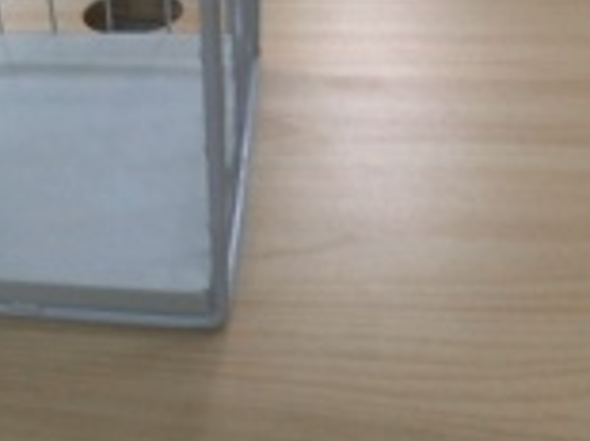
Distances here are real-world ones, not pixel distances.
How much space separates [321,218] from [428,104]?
0.08 metres

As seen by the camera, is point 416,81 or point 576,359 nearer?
point 576,359

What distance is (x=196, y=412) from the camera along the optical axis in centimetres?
22.1

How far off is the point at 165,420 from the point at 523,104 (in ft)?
0.66

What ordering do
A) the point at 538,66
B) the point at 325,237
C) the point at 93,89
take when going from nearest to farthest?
the point at 325,237 → the point at 93,89 → the point at 538,66

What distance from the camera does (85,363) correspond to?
0.23m

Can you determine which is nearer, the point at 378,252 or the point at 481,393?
the point at 481,393

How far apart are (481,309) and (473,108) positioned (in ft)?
0.36

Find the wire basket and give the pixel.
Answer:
[226,24]

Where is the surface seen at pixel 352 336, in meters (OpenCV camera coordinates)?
(0.015, 0.033, 0.244)

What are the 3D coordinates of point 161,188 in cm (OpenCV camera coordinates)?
(-4.4, -1.1, 27.0)

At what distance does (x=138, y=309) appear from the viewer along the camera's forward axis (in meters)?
0.24

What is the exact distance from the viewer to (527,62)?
1.206 ft

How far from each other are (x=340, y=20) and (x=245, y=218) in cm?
15.1

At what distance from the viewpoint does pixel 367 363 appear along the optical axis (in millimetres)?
237

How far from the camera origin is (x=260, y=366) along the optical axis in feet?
0.77

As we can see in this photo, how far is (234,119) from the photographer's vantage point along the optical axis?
288 mm

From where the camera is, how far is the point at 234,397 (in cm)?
22.5
